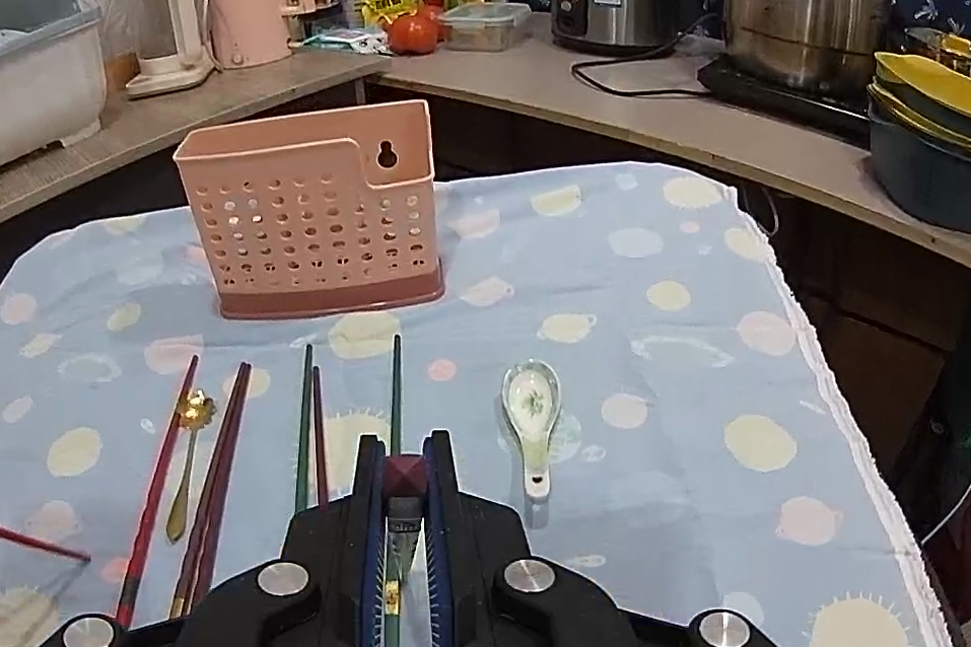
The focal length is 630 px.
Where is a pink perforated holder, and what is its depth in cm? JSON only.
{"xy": [313, 212], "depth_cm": 45.2}
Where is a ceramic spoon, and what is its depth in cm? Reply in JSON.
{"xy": [528, 386], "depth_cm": 40.0}
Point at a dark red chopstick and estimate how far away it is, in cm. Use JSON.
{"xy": [166, 450], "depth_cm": 39.6}
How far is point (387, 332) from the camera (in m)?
0.471
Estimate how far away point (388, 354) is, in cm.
45.3
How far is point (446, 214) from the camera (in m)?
0.595
